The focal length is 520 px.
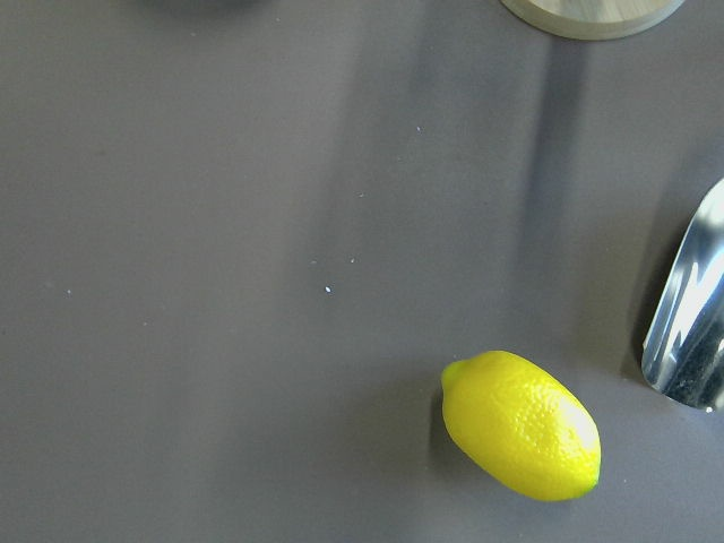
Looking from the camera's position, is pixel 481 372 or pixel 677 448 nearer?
pixel 481 372

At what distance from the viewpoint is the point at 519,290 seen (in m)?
0.32

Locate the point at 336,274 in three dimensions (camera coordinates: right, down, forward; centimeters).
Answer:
(-1.7, 0.3, 33.1)

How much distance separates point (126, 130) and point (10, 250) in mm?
110

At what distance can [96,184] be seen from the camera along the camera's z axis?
0.35 meters

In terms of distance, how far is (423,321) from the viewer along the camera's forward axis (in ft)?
1.06

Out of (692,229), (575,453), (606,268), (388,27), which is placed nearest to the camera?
(575,453)

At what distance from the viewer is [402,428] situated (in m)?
0.32

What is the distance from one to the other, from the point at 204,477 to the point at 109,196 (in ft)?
0.63

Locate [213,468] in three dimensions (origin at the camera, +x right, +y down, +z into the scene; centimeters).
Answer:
(-9.1, 12.1, 31.7)

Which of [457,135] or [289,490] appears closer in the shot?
[289,490]

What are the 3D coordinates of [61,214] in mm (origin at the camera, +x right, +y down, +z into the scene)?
(-201, -37, 349)

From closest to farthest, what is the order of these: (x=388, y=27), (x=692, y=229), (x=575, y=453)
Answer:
(x=575, y=453) < (x=692, y=229) < (x=388, y=27)

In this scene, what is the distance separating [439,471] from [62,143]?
32.7 centimetres

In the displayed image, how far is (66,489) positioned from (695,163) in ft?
1.45

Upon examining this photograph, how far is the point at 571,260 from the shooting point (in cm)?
32.4

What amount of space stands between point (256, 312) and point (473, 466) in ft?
0.53

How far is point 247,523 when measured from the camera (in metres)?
0.31

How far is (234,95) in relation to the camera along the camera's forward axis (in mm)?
355

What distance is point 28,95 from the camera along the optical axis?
364 millimetres

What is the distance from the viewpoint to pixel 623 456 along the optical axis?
11.99 inches

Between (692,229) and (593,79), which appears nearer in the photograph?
(692,229)

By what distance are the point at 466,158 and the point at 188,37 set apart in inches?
8.29
